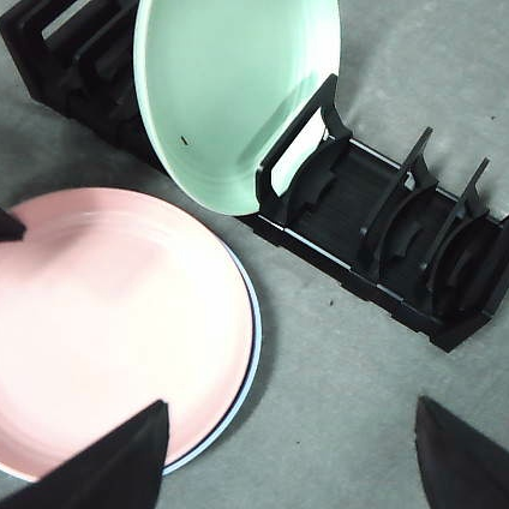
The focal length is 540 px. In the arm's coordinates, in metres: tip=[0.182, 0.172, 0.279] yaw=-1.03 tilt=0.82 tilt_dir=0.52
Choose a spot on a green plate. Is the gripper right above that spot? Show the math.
Green plate: at (227, 69)
Where the gripper would land: (281, 503)
Gap right in the picture ~ -0.043 m
Gap up in the picture ~ 0.273 m
Picture right, in the arm's axes = (cos(yaw), sin(yaw)) = (cos(-1.03), sin(-1.03)) = (0.515, -0.857)
Picture up, in the arm's axes = (-sin(yaw), cos(yaw)) = (0.857, 0.515)
Move = gap right * picture right + gap up * picture up = -0.043 * (0.515, -0.857) + 0.273 * (0.857, 0.515) = (0.212, 0.177) m
New position = tip + move = (0.182, 0.172) + (0.212, 0.177) = (0.394, 0.349) m
Distance to move = sqrt(0.212**2 + 0.177**2) = 0.276 m
Lined up (within 0.02 m)? 0.276 >= 0.02, so no
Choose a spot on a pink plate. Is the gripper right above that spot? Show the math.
Pink plate: at (118, 311)
Where the gripper would land: (281, 503)
Gap right in the picture ~ -0.119 m
Gap up in the picture ~ 0.126 m
Picture right, in the arm's axes = (cos(yaw), sin(yaw)) = (cos(-1.03), sin(-1.03)) = (0.515, -0.857)
Picture up, in the arm's axes = (-sin(yaw), cos(yaw)) = (0.857, 0.515)
Move = gap right * picture right + gap up * picture up = -0.119 * (0.515, -0.857) + 0.126 * (0.857, 0.515) = (0.047, 0.167) m
New position = tip + move = (0.182, 0.172) + (0.047, 0.167) = (0.229, 0.339) m
Distance to move = sqrt(0.047**2 + 0.167**2) = 0.173 m
Lined up (within 0.02 m)? 0.173 >= 0.02, so no
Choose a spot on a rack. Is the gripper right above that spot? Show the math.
Rack: at (430, 257)
Where the gripper would land: (281, 503)
Gap right in the picture ~ 0.092 m
Gap up in the picture ~ 0.142 m
Picture right, in the arm's axes = (cos(yaw), sin(yaw)) = (cos(-1.03), sin(-1.03)) = (0.515, -0.857)
Picture up, in the arm's axes = (-sin(yaw), cos(yaw)) = (0.857, 0.515)
Move = gap right * picture right + gap up * picture up = 0.092 * (0.515, -0.857) + 0.142 * (0.857, 0.515) = (0.169, -0.006) m
New position = tip + move = (0.182, 0.172) + (0.169, -0.006) = (0.351, 0.166) m
Distance to move = sqrt(0.169**2 + (-0.006)**2) = 0.169 m
Lined up (within 0.02 m)? 0.169 >= 0.02, so no
